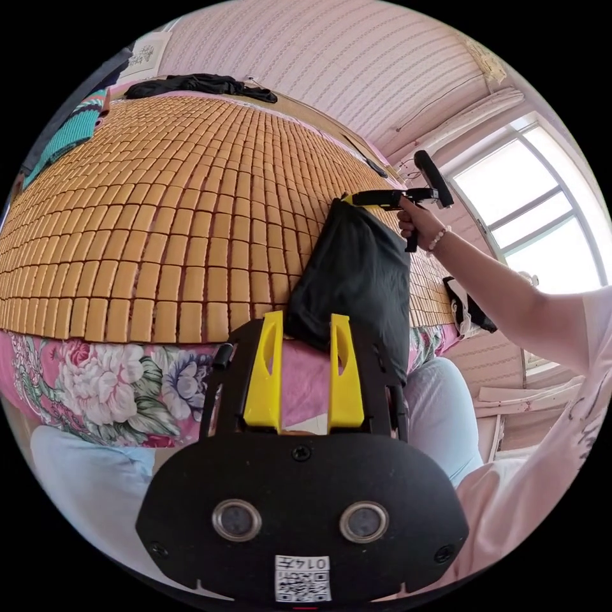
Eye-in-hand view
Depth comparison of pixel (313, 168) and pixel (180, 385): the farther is pixel (313, 168).
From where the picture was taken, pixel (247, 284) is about 200 millimeters away.
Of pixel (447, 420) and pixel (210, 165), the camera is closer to pixel (210, 165).
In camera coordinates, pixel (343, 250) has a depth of 290 millimeters.
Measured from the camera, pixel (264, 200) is 257 millimeters away.
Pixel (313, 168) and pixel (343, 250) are 317 millimeters apart.
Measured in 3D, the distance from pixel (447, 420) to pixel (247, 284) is 440 millimeters.
